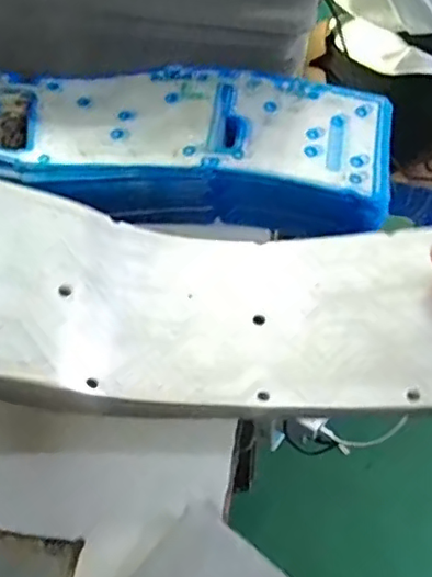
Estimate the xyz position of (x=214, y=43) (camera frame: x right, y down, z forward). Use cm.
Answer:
(-0.2, -22.0, 59.2)

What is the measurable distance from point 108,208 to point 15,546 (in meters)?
0.263

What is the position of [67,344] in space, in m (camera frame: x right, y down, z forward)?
(-0.087, 0.033, 0.369)

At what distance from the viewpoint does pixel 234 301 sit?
41.7 cm

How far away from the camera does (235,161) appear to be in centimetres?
49.4

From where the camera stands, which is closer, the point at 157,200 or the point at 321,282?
the point at 321,282

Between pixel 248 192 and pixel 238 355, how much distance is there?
0.540 feet

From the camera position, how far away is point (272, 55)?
0.587 meters

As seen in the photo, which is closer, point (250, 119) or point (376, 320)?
point (376, 320)

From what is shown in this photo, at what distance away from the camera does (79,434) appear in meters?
0.407

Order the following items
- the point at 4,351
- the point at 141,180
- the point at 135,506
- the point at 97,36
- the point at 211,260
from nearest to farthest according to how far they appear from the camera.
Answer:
1. the point at 4,351
2. the point at 135,506
3. the point at 211,260
4. the point at 141,180
5. the point at 97,36

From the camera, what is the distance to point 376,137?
1.739ft

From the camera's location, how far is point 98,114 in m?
0.536

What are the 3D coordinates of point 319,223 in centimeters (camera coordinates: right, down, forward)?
(8.3, -5.2, 52.2)

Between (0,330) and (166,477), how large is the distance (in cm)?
14.0

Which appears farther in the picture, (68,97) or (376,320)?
(68,97)

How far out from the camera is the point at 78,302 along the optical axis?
38.5 cm

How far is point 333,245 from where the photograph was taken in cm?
43.2

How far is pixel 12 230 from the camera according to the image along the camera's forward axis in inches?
15.22

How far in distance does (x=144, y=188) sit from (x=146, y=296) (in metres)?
0.132

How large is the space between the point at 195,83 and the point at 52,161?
136 millimetres

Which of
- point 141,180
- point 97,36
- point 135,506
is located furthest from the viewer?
point 97,36

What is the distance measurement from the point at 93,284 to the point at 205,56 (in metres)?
0.309
